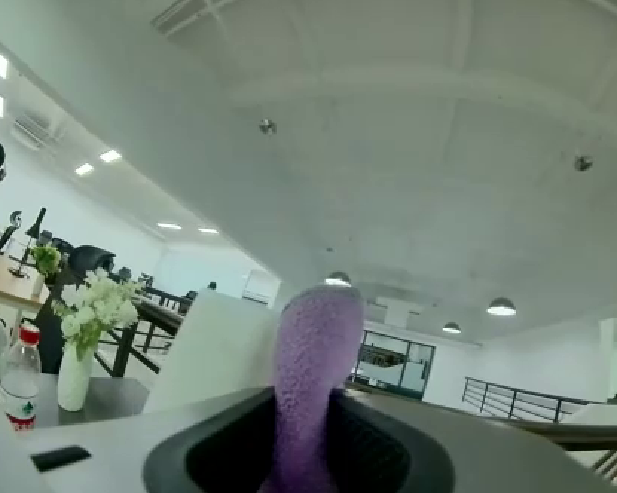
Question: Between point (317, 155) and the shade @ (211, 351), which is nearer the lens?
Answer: shade @ (211, 351)

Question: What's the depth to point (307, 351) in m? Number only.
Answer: 0.09

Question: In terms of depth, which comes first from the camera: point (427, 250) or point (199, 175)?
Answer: point (199, 175)

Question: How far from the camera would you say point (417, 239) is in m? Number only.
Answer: 4.02

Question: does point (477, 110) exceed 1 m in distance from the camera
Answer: yep

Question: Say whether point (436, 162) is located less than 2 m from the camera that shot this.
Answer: nope

